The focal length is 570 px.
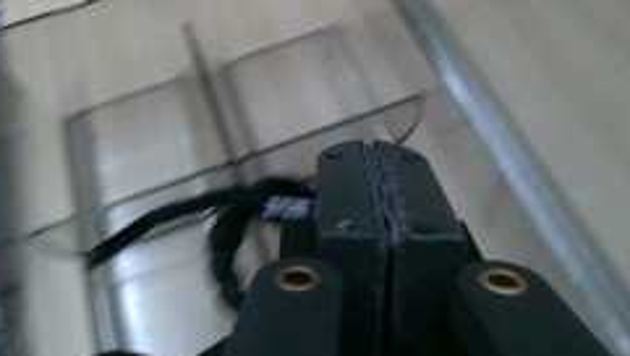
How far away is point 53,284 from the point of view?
0.576ft

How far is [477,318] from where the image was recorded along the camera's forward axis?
0.064 meters

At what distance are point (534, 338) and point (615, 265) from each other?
0.125m

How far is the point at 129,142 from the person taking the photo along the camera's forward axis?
0.651ft

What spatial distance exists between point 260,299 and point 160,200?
0.421 feet

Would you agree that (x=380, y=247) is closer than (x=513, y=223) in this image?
Yes

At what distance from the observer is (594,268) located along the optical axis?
6.57 inches

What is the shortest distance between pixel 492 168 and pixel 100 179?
0.427 ft

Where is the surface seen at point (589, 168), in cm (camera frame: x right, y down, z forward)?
(8.7, -0.3, 18.1)

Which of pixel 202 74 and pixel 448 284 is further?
pixel 202 74

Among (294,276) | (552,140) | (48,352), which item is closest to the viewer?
(294,276)

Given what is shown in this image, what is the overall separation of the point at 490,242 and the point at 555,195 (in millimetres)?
27

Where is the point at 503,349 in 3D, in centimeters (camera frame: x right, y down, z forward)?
(1.9, 1.7, 5.8)

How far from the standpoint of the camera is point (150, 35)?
0.193m

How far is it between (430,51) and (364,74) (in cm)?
2.7

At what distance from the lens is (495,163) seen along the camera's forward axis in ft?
0.606

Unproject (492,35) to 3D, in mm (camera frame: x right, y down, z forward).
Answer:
(67, -53, 210)

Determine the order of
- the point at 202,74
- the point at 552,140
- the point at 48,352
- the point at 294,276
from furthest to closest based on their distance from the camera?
the point at 202,74
the point at 552,140
the point at 48,352
the point at 294,276

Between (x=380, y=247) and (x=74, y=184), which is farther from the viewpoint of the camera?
(x=74, y=184)

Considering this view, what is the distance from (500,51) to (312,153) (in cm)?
8.0

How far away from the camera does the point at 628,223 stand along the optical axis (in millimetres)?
172

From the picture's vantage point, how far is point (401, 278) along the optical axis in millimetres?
75

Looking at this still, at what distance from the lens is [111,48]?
19.4 cm
